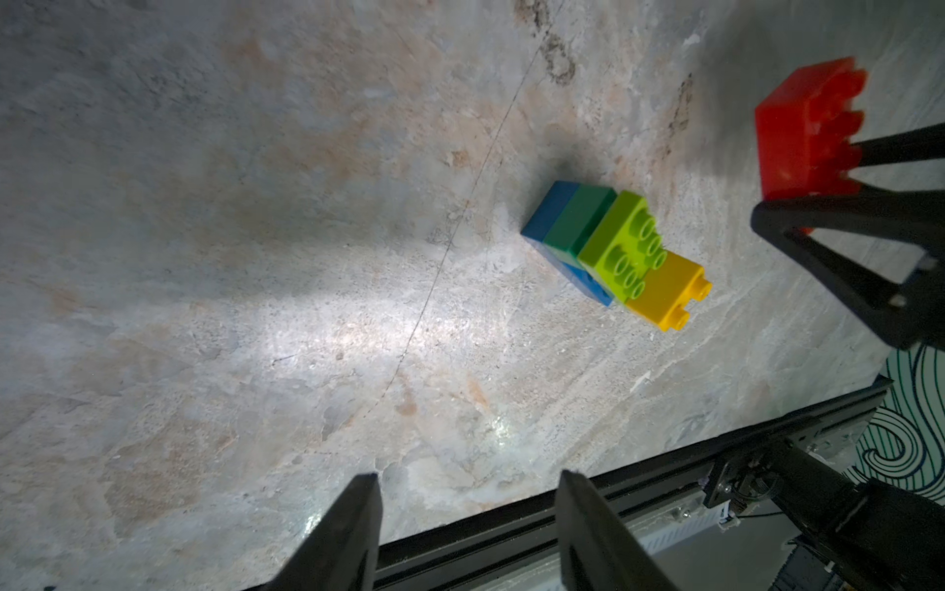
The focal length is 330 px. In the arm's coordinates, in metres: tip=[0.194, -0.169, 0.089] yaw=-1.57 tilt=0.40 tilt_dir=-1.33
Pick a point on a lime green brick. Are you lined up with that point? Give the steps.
Lime green brick: pixel (621, 251)
Going straight down, the gripper lands at: (403, 348)
Error right in the picture ≈ 0.095 m
Error up in the picture ≈ 0.046 m
Picture right, in the arm's axes = (cos(yaw), sin(yaw)) = (cos(-1.57), sin(-1.57)) = (0.001, -1.000)
Picture up, in the arm's axes = (-sin(yaw), cos(yaw)) = (1.000, 0.001)
Move = error right × picture right + error up × picture up = 0.095 × (0.001, -1.000) + 0.046 × (1.000, 0.001) = (0.046, -0.095) m
Target = tip + move = (0.194, -0.169) + (0.046, -0.095) = (0.240, -0.264) m
Length of the move = √(0.046² + (-0.095)²) = 0.106 m
Lined up (within 0.02 m)? 0.106 ≥ 0.02, so no
